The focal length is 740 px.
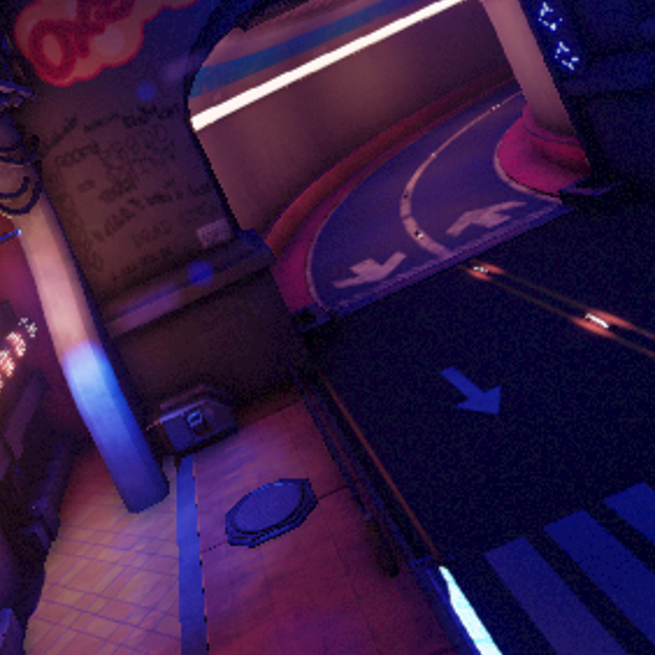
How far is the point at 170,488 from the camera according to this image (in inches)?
776

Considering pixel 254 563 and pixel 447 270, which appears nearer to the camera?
pixel 254 563

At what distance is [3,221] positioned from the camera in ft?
72.8

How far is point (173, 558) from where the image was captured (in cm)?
1680

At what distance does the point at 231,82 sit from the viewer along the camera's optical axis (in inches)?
1584

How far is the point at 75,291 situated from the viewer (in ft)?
61.4

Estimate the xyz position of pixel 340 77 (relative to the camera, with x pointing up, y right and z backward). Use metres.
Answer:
(18.46, 0.99, -53.92)

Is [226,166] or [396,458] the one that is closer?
[396,458]

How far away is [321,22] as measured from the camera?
49.2 metres

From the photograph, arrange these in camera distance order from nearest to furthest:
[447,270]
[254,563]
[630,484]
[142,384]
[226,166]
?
[630,484] → [254,563] → [142,384] → [447,270] → [226,166]

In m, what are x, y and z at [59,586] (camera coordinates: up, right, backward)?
(-5.74, -6.15, -17.44)

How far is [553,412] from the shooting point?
669 inches

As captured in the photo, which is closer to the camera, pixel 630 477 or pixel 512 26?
pixel 630 477

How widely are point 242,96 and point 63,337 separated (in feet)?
95.5

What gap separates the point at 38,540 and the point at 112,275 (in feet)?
23.8

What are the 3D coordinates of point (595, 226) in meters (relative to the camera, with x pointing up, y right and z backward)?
(3.43, 8.18, -25.53)

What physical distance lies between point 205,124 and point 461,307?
64.8ft

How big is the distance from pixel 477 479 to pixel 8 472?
11071 millimetres

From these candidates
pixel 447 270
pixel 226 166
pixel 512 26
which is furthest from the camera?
pixel 226 166

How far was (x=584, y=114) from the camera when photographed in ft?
91.5

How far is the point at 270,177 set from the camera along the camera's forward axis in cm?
4354

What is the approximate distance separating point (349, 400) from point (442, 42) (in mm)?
48636

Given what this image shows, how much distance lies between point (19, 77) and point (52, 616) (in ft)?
43.1
